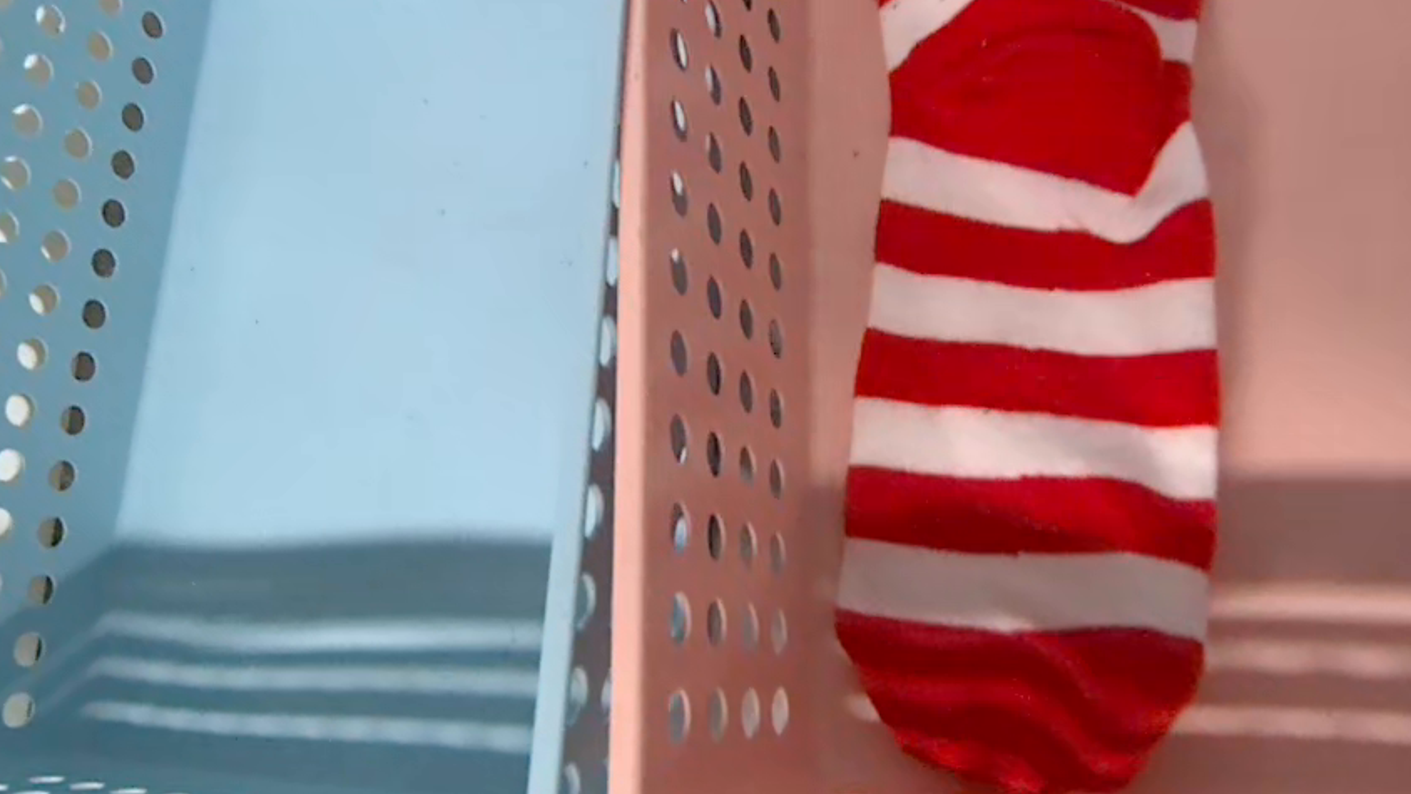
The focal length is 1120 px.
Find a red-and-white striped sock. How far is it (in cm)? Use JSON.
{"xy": [1032, 450], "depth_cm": 23.4}
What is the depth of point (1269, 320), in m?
0.236
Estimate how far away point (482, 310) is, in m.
0.308
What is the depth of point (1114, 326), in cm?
23.4
